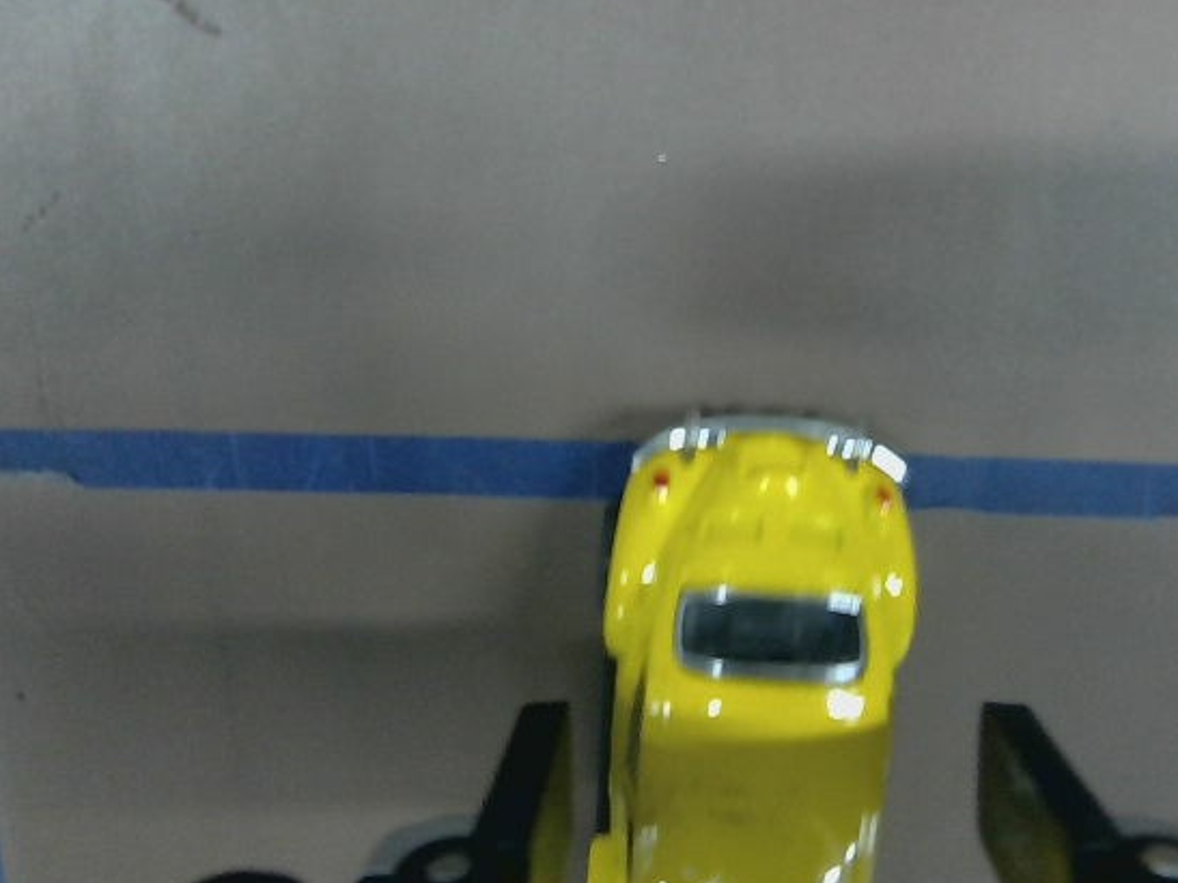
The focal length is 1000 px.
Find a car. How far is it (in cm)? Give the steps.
Position in the image: (761, 576)
Opposite edges: (609, 657), (895, 674)
Span in pixels = √((895 - 609)² + (674 - 657)²) = 287 px
Physical span ≈ 4.2 cm
Distance from the camera = focal length × physical span / span in pixels = 1000 × 4.2 / 287 = 14.6 cm
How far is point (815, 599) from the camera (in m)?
0.14
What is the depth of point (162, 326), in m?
0.15
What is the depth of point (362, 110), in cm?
14.7
